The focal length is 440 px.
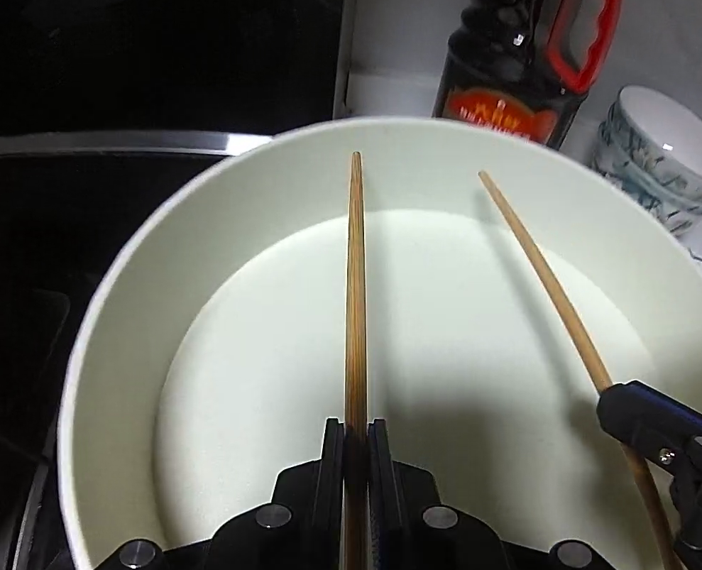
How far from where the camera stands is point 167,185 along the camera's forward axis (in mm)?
285

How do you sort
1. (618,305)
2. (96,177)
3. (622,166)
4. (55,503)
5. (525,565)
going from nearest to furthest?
(525,565) → (55,503) → (618,305) → (622,166) → (96,177)

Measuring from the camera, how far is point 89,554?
82 millimetres

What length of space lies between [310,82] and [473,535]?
11.04 inches

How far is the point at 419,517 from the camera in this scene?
7.2cm

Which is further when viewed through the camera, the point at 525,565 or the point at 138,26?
the point at 138,26

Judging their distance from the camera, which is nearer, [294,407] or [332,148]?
[294,407]

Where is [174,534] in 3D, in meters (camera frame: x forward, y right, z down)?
(0.134, -0.067, 0.092)

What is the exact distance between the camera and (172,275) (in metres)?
0.170

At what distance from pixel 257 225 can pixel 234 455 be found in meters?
0.107

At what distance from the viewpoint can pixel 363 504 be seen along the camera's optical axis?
0.104 meters

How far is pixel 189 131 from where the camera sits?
311 mm

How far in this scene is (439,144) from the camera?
0.219 metres

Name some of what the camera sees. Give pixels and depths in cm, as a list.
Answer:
- wide cream-white basin (126, 302): 14.2 cm
- single bamboo chopstick (355, 287): 16.5 cm
- dark sauce bottle (524, 34): 21.1 cm
- black cooktop (20, 247): 24.3 cm

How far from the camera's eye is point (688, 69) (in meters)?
0.267

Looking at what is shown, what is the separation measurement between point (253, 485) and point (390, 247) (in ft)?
0.450

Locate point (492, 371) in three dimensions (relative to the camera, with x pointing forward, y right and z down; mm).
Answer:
(191, 65, 39)

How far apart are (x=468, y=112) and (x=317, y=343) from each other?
6.91 inches
